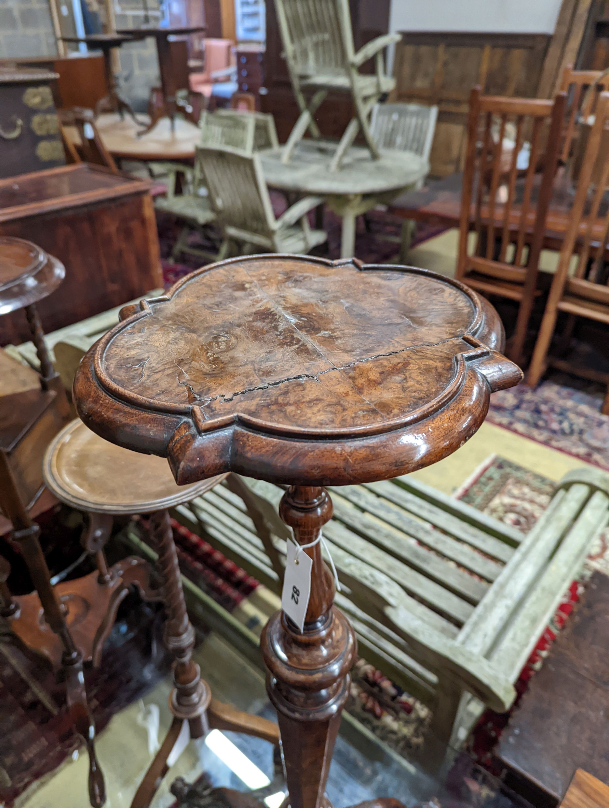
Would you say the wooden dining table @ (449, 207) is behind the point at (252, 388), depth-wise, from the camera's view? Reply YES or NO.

YES.

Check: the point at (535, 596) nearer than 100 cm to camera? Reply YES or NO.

NO.

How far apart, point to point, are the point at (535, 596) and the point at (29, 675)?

The distance is about 113.6 cm.

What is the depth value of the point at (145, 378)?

I'd estimate 90.6 cm.

